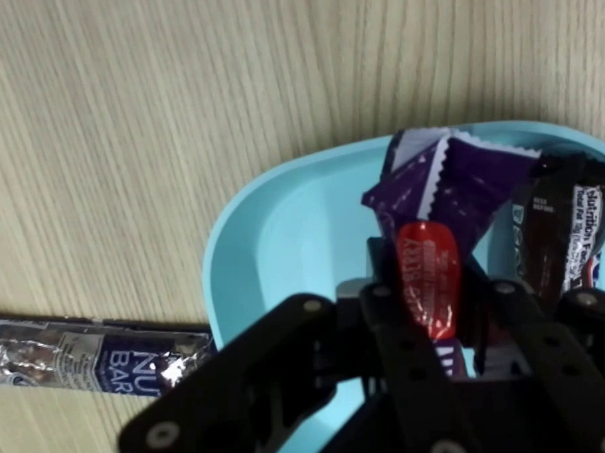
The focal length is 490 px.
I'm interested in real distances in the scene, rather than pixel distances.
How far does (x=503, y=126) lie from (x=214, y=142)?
4.91 inches

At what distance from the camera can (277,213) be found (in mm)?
231

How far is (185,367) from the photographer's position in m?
0.258

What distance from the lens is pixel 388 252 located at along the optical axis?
0.154 metres

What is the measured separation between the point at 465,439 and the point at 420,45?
6.29 inches

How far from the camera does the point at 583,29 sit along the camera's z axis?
177mm

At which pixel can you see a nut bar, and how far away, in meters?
(97,355), 0.268 meters

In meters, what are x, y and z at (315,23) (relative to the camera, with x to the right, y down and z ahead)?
(0.005, -0.082, 0.196)

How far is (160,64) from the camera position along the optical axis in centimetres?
21.6

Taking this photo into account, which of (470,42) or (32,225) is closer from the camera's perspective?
(470,42)

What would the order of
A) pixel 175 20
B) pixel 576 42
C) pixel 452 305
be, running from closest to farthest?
1. pixel 452 305
2. pixel 576 42
3. pixel 175 20

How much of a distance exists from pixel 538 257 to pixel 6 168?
0.829ft

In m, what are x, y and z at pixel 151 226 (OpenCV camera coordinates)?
(-0.076, 0.000, 0.250)

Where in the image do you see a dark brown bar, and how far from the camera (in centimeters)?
[546,229], 17.6 centimeters

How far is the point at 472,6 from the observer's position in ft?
0.597

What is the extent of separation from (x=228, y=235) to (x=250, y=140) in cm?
4.5

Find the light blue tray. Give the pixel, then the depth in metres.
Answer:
(297,229), 0.232 metres

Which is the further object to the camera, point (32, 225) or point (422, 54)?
point (32, 225)

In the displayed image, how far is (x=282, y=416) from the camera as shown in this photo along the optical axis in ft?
0.353

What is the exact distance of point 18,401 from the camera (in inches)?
12.55
